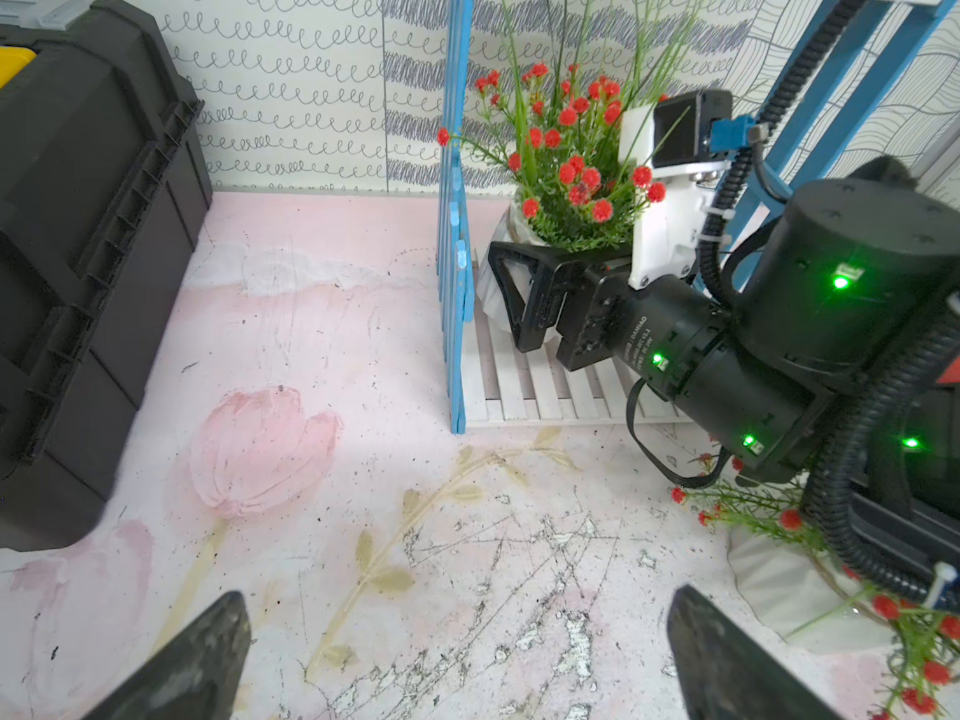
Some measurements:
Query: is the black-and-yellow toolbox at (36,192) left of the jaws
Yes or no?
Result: yes
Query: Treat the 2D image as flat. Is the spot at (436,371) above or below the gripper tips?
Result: Above.
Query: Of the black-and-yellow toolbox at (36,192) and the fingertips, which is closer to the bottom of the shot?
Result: The fingertips.
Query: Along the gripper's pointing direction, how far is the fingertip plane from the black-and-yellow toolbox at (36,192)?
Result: 20.2 centimeters.
